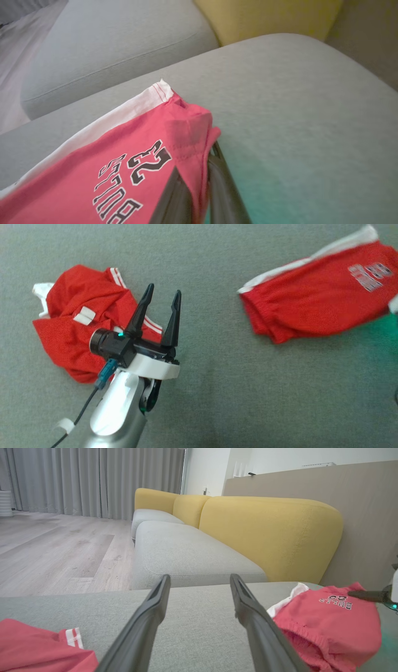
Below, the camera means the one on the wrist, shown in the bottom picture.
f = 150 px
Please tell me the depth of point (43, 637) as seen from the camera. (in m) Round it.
0.15 m
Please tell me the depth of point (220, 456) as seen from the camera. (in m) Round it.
1.76 m
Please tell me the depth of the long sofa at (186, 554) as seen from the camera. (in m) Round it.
0.64 m
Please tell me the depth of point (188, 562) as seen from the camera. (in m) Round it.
0.57 m
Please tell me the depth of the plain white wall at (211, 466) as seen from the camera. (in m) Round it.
1.96 m
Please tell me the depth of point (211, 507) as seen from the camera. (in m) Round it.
1.36 m
